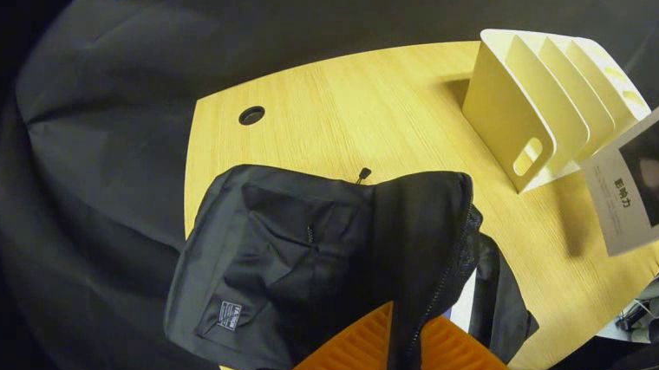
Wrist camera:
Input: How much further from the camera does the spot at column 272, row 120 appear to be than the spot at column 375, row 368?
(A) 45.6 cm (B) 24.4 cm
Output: (A)
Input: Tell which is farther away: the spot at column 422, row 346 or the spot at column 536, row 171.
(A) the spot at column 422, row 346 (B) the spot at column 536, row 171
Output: (B)
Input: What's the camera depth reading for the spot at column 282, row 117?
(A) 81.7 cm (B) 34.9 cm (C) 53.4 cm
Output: (C)
